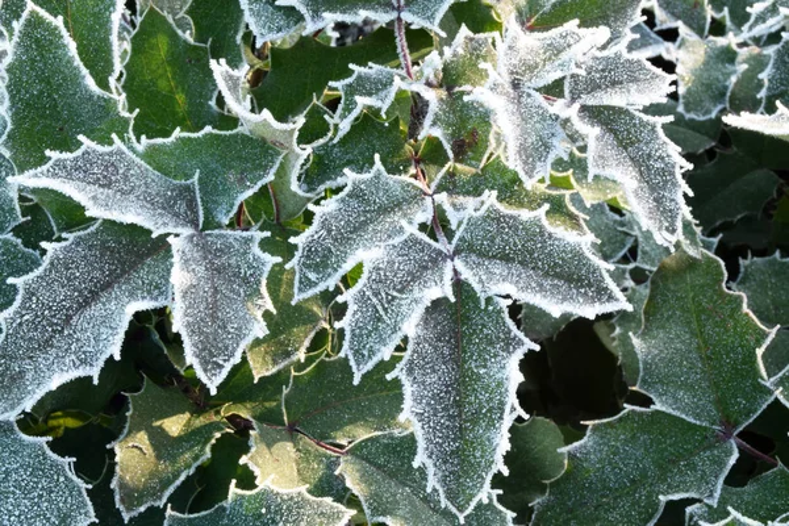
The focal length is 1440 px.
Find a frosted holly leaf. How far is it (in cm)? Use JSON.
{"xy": [463, 393], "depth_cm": 36.6}
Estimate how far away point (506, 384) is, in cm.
36.5
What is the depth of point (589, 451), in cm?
43.6
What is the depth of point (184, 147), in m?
0.392
